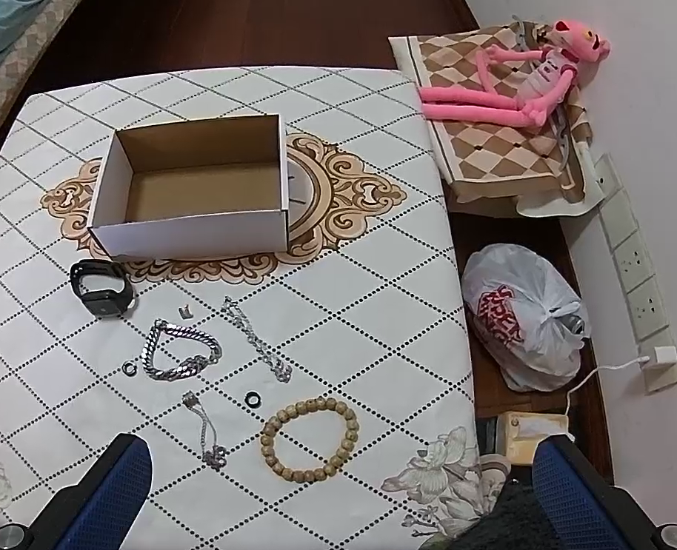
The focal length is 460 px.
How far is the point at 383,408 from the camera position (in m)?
0.38

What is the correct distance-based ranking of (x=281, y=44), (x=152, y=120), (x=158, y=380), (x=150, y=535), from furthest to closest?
(x=281, y=44) > (x=152, y=120) > (x=158, y=380) > (x=150, y=535)

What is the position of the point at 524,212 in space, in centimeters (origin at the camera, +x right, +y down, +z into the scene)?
(35.0, -12.3, 81.2)

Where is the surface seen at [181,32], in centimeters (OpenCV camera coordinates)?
(-52.2, -81.8, 131.2)

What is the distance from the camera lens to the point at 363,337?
16.17 inches

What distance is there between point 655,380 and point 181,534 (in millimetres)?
732

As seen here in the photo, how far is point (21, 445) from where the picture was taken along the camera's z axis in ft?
1.09

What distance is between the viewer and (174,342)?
0.39 m

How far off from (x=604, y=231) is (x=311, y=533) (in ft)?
2.49

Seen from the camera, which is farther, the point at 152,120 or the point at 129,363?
the point at 152,120

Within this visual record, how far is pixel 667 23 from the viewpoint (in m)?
0.52

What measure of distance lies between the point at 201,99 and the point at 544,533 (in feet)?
1.92

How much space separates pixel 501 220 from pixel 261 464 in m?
0.81

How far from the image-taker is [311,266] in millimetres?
439

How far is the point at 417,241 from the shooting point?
1.509 ft

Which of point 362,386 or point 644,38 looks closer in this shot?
point 362,386

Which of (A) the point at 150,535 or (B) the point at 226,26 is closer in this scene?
(A) the point at 150,535

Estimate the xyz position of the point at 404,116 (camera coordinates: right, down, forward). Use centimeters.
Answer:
(8.2, -19.8, 54.2)

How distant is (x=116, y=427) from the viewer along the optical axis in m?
0.35

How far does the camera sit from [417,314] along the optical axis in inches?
16.67

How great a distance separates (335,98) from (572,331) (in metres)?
0.57

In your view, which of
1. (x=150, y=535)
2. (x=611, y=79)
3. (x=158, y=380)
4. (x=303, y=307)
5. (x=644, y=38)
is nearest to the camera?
(x=150, y=535)

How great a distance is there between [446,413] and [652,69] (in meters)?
0.68
